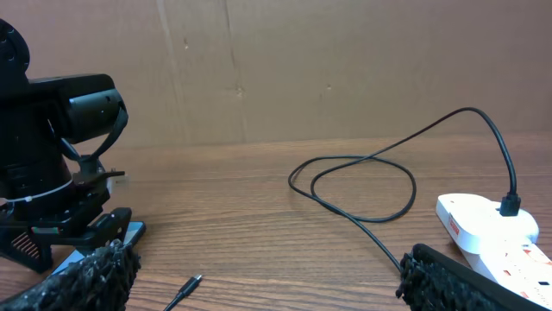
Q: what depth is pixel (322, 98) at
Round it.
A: Close to 59 cm.
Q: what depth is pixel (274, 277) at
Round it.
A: Close to 30 cm.
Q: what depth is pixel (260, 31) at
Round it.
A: Close to 55 cm.
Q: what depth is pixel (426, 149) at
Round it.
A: Close to 53 cm.
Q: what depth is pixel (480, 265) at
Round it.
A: Close to 27 cm.
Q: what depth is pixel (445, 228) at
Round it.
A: Close to 34 cm.
